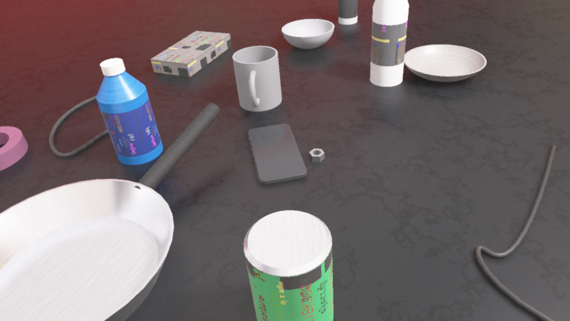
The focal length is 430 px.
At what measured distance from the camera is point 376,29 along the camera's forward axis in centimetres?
75.4

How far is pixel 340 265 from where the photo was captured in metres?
0.473

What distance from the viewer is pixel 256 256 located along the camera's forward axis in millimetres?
346

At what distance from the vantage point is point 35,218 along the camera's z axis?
0.539 metres

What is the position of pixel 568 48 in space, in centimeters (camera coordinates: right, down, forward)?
(57.4, -22.7, 87.9)

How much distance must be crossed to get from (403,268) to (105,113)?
1.463ft

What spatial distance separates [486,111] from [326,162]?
0.293 meters

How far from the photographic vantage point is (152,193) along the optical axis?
1.738 ft

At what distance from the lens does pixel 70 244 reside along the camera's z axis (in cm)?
52.5

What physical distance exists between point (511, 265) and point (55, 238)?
527 millimetres

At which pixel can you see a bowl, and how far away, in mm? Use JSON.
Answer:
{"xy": [444, 62], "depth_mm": 858}

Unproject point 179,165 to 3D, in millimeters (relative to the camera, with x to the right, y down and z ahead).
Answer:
(-158, 8, 649)

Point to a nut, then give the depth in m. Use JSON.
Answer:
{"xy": [317, 155], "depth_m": 0.626}

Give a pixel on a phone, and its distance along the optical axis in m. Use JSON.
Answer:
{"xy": [276, 154], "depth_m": 0.639}

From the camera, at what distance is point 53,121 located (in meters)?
0.795

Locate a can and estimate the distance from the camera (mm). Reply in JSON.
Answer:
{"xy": [290, 267], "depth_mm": 335}

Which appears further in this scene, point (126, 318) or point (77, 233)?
point (77, 233)

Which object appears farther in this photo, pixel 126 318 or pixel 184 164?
pixel 184 164

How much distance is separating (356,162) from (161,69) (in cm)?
51.5

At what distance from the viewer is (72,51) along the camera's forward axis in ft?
3.567

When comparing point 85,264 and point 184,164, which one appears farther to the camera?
point 184,164
